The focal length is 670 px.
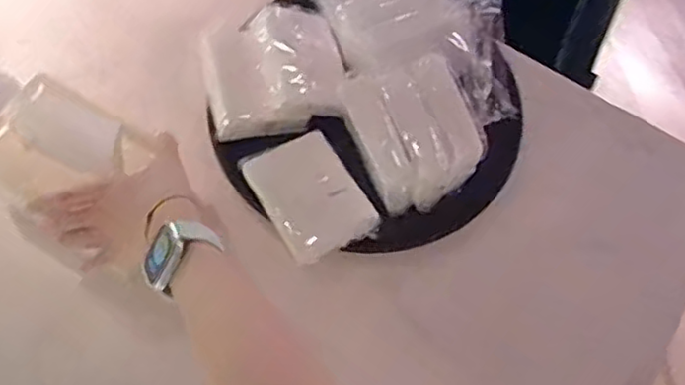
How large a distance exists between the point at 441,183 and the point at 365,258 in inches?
4.44

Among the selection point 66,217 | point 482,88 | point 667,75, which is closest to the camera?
point 66,217

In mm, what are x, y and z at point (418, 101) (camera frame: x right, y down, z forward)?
(76, -91, 666)

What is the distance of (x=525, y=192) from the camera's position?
704 mm

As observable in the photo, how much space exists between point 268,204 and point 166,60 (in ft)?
0.843

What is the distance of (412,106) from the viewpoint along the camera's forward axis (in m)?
0.663

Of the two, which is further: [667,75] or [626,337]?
[667,75]

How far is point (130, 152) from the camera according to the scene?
1.980ft

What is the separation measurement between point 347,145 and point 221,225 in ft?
0.524

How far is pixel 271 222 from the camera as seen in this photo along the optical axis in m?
0.690

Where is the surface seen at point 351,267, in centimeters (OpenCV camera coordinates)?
(1.0, 7.6, 68.3)

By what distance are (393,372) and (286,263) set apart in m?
0.151

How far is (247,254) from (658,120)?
148.4 cm

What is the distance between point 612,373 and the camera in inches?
25.43

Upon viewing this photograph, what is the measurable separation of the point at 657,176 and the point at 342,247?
36.7 centimetres

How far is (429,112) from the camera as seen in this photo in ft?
2.180

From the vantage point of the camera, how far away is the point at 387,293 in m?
0.682

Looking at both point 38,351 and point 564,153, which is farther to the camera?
point 564,153

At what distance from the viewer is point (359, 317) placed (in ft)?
2.202

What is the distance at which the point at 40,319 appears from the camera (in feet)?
2.163

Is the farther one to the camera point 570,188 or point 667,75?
point 667,75

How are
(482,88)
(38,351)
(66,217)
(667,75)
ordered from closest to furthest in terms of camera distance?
1. (66,217)
2. (38,351)
3. (482,88)
4. (667,75)

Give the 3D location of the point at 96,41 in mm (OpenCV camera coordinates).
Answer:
(-305, -187, 830)
